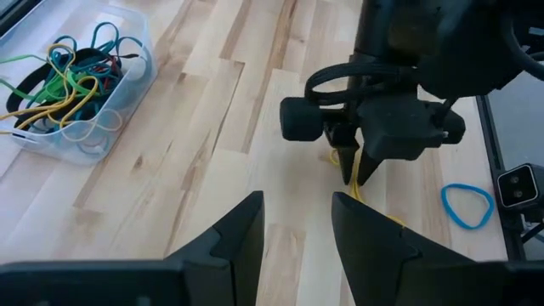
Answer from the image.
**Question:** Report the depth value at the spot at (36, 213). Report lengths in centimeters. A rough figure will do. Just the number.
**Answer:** 30

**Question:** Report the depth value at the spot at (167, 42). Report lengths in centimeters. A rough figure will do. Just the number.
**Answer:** 44

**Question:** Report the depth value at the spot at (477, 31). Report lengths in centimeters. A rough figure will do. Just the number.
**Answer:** 16

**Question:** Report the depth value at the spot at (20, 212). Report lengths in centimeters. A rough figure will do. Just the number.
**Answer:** 30

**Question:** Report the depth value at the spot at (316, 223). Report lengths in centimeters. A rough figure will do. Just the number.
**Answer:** 31

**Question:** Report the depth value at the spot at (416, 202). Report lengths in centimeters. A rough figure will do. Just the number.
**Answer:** 33

